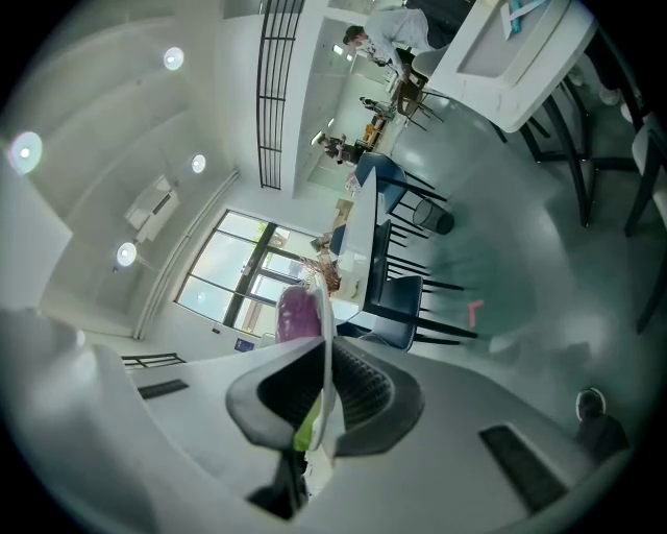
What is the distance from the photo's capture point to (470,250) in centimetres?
86.0

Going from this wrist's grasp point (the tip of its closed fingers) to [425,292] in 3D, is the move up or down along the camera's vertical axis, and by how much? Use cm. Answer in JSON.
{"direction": "down", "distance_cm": 19.2}

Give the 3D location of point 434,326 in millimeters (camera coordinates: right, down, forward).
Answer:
(475, 302, 635)

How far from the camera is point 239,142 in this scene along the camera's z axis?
381.1 cm

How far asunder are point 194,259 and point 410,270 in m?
5.539

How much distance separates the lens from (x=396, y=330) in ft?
2.574

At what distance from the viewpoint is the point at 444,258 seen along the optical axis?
108.7 centimetres

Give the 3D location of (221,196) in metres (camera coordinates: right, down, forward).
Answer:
(-3.921, -2.330, 4.660)

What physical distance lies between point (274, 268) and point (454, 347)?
4.537 meters

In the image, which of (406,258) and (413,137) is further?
(413,137)

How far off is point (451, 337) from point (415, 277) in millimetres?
514

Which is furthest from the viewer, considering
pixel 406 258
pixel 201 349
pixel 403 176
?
pixel 201 349

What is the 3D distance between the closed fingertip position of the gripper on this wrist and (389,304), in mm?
930

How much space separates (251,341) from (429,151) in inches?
195.38

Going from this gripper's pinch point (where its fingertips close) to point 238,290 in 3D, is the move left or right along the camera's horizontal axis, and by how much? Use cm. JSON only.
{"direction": "left", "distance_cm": 264.7}

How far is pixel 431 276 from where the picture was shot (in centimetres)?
116.4

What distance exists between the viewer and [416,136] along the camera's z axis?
2.088 metres

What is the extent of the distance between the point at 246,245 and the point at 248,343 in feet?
9.490

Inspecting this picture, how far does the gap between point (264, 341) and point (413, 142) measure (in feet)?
16.448

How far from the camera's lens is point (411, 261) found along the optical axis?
151.6 cm

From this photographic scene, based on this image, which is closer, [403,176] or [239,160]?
[403,176]

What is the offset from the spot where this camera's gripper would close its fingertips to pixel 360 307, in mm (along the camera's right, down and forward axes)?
(121, 131, 525)

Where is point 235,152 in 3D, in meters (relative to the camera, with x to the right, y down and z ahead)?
(-3.266, -3.679, 4.153)

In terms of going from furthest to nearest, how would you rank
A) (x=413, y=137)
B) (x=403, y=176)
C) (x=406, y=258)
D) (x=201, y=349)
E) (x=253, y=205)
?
(x=253, y=205) > (x=201, y=349) > (x=413, y=137) > (x=406, y=258) > (x=403, y=176)

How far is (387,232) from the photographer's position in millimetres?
1301

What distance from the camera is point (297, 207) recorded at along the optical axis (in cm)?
529.9

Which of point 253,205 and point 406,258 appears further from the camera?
point 253,205
